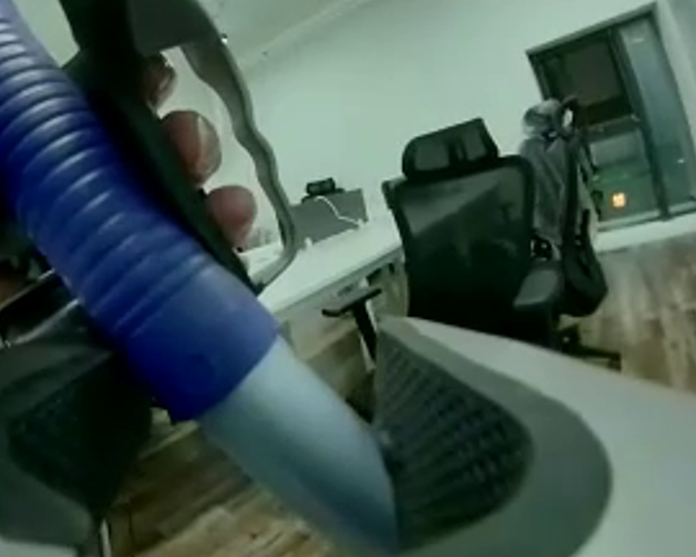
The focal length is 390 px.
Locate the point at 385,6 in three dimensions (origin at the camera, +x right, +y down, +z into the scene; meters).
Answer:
(0.498, -2.648, 3.302)

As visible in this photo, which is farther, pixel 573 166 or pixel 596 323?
pixel 596 323

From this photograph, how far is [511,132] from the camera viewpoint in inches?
131.47

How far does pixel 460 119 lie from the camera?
11.481 feet

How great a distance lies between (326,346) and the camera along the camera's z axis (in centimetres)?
291.7

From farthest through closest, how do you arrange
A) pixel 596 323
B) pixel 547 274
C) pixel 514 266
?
pixel 596 323, pixel 514 266, pixel 547 274

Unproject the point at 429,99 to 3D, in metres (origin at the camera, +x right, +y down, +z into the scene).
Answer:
(0.847, -1.667, 3.535)

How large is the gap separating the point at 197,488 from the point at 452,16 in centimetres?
396.8

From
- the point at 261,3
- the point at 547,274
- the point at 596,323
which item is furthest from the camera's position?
the point at 261,3

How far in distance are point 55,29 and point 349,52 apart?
322.9cm

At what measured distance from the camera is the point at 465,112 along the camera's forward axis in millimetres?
3446

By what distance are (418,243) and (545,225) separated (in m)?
1.33

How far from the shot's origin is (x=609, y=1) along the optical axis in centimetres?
249.4

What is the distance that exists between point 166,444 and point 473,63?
12.226ft

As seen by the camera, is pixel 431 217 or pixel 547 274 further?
pixel 431 217

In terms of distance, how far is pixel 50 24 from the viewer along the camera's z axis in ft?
8.38

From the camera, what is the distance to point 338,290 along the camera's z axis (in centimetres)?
151.1

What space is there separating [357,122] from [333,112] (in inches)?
12.08

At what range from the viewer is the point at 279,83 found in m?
4.20

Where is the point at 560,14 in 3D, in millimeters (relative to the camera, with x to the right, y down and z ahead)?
(1949, -2042, 2712)

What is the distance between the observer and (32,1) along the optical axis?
2218 millimetres

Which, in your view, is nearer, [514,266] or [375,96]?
[514,266]

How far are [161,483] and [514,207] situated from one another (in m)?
1.86
